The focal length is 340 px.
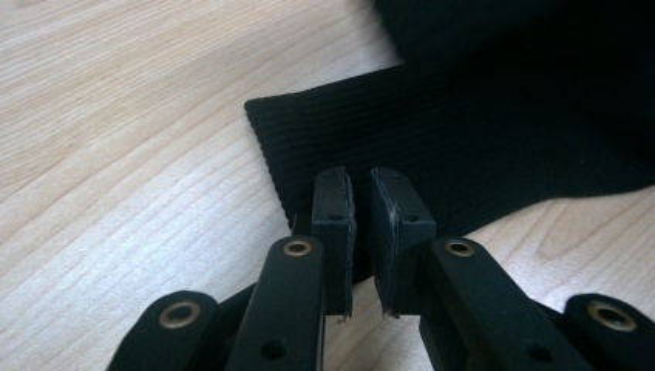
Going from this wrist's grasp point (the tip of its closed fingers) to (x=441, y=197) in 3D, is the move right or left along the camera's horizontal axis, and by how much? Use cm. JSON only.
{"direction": "right", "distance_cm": 2.6}

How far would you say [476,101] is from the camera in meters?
0.127

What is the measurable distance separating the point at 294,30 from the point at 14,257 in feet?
0.445

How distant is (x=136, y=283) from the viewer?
0.107 meters

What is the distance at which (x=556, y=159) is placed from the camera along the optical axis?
119mm

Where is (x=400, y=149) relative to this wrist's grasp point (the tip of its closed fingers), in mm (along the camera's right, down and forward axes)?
(15, -14, 1)

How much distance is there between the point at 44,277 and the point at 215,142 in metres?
0.070

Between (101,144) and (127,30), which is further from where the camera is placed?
(127,30)

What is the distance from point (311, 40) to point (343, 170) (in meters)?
0.082

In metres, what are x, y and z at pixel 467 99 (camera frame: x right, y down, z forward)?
(0.053, -0.033, 0.127)

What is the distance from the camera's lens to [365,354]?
0.326 feet

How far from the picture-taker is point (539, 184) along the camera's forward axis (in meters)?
0.120

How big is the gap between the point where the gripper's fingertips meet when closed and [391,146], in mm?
19

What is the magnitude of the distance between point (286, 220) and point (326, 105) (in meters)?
0.042

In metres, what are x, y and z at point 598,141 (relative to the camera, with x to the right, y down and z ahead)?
(0.105, -0.017, 0.128)

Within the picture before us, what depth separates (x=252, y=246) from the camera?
0.367 ft

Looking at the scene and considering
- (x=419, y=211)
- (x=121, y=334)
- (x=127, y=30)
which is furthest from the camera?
(x=127, y=30)

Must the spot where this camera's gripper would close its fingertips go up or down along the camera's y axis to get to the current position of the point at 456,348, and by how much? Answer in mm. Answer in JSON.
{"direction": "down", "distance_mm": 26}

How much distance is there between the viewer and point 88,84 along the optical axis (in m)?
0.138

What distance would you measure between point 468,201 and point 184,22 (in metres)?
0.145

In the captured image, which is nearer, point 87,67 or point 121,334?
point 121,334

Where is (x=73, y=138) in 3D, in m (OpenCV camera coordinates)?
(-0.097, -0.018, 0.127)

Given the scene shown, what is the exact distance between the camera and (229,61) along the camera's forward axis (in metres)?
0.144

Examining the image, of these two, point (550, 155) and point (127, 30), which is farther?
point (127, 30)

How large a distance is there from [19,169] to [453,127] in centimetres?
15.8

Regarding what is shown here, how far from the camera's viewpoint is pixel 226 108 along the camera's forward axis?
0.134 metres

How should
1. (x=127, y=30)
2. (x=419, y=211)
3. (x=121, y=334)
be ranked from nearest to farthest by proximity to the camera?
(x=419, y=211)
(x=121, y=334)
(x=127, y=30)
